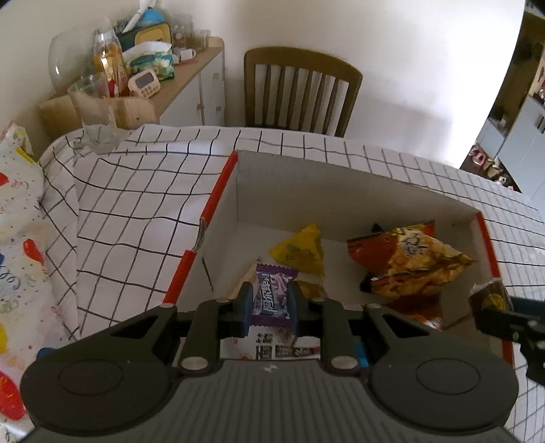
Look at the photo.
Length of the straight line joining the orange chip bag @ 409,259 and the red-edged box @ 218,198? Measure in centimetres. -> 16 cm.
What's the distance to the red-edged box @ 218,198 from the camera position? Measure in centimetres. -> 20 cm.
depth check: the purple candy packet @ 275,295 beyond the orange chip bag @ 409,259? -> Nope.
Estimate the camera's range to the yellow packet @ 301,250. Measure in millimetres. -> 248 mm.
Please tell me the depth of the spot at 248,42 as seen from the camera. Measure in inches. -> 30 in.
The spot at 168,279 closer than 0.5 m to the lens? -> Yep.
